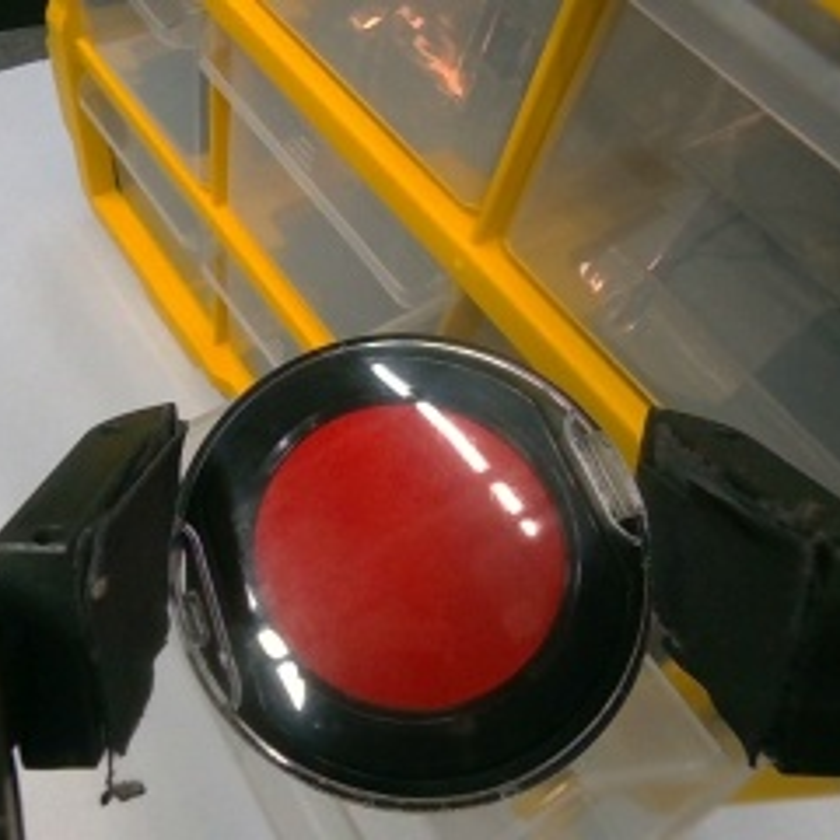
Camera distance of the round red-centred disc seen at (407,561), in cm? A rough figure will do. 8 cm
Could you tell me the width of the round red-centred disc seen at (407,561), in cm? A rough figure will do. 3 cm
